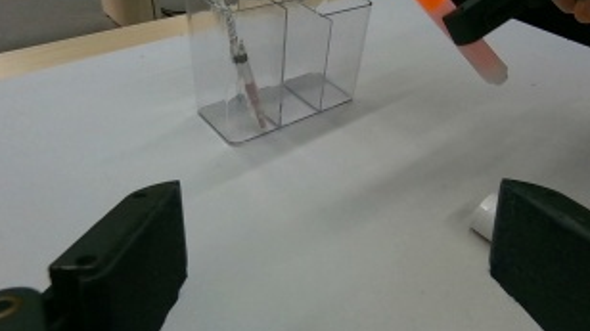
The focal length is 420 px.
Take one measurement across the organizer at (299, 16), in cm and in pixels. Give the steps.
Real size ~ 13.2 cm
Edge pixels: (191, 64), (362, 40)
Size in pixels = sqrt((362 - 191)**2 + (64 - 40)**2) = 173 px
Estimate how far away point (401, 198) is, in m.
0.286
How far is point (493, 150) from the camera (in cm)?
33.8
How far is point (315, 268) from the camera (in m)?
0.236
